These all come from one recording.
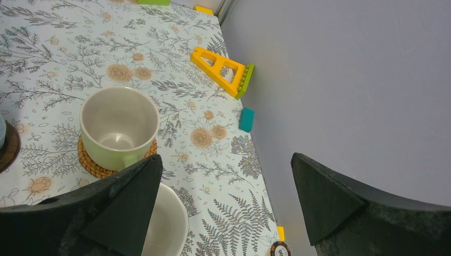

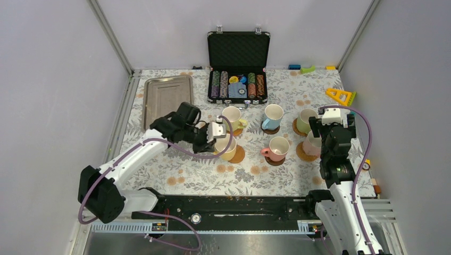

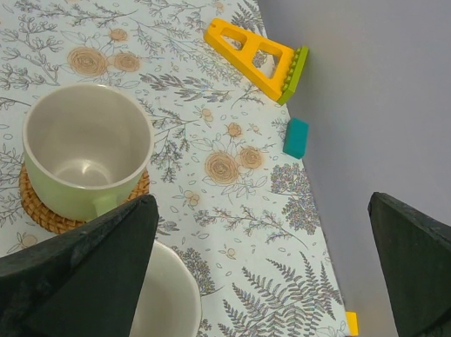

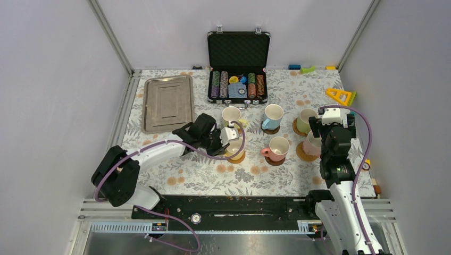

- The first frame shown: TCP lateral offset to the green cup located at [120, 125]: Left by 14.6 cm
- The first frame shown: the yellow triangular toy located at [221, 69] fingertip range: 38.5 cm
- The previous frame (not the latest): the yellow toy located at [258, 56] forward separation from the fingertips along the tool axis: 36.0 cm
